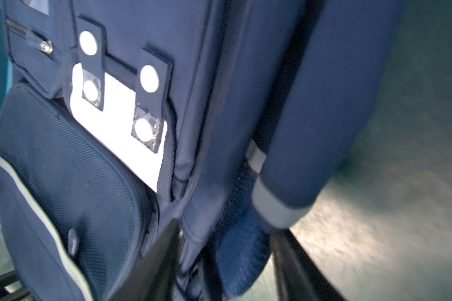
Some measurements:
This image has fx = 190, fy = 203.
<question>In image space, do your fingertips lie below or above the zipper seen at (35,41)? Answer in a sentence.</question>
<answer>The fingertips appear below the zipper seen at (35,41) in the photo.</answer>
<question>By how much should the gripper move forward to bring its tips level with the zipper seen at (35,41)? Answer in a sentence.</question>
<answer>Depth-wise, along the approach, the zipper seen at (35,41) lies in front of the fingers by 0.121 meters.</answer>
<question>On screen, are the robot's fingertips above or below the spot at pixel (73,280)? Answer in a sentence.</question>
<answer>In the picture, the robot's fingertips are above the spot at pixel (73,280).</answer>
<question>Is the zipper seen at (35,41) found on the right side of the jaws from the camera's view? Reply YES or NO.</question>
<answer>NO</answer>
